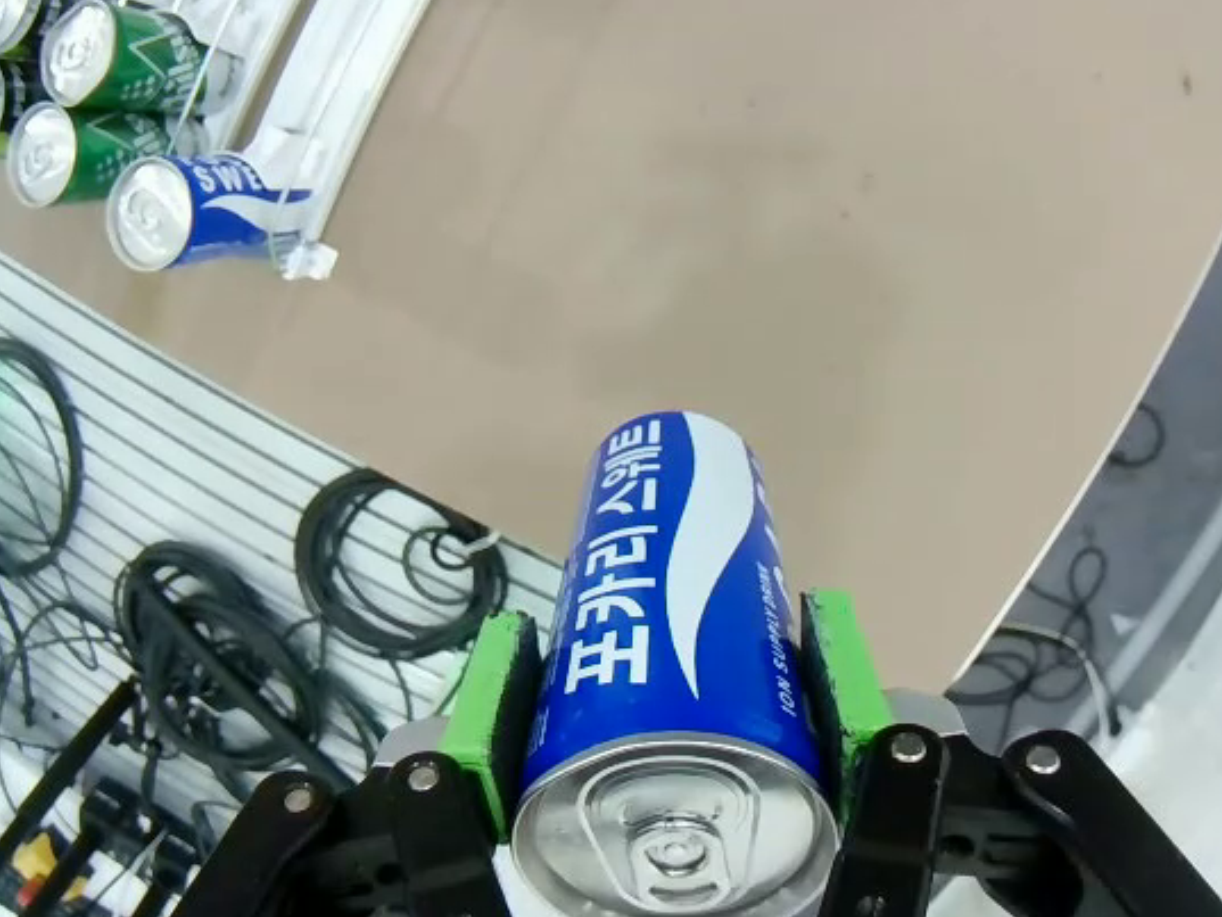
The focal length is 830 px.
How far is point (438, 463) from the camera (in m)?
0.483
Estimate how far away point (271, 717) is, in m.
0.647
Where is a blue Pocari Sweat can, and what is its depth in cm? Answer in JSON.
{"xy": [672, 824], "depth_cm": 10.9}
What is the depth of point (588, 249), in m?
0.452
